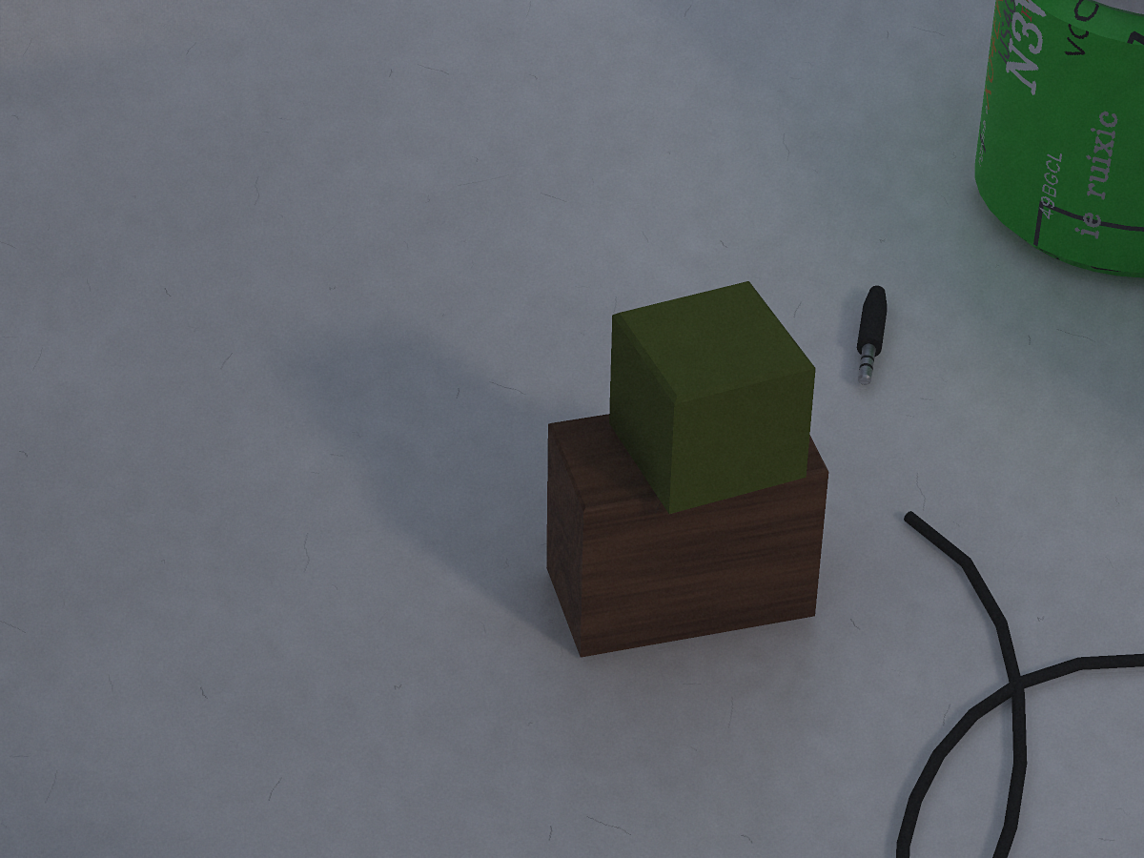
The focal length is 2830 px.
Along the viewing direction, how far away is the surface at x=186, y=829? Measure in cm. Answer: I'd estimate 61.3 centimetres.
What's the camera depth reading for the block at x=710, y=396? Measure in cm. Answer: Close to 60.6 centimetres.
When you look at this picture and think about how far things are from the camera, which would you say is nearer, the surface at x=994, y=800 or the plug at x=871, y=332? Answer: It's the surface at x=994, y=800.
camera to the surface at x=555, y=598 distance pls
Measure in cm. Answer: Looks like 67.1 centimetres.
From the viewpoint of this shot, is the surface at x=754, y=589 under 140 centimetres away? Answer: yes
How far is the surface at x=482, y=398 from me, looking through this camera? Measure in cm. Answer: About 72.7 centimetres from the camera.
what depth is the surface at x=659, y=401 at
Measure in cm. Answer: Somewhere near 61.1 centimetres.
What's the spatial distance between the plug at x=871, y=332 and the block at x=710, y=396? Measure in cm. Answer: I'd say 14.5 centimetres.
